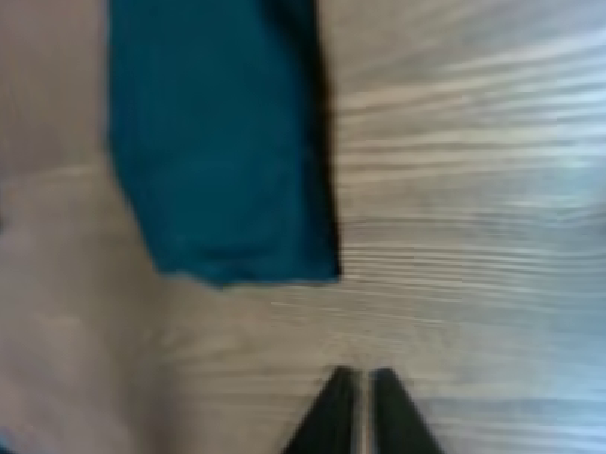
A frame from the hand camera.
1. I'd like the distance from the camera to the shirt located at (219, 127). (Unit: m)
0.289 meters
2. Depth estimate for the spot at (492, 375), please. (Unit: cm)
25.0 centimeters
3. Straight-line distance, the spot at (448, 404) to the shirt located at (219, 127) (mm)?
209 millimeters
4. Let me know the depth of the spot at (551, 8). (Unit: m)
0.189 meters
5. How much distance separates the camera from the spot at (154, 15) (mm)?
305 millimeters
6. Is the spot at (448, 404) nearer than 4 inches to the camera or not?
No
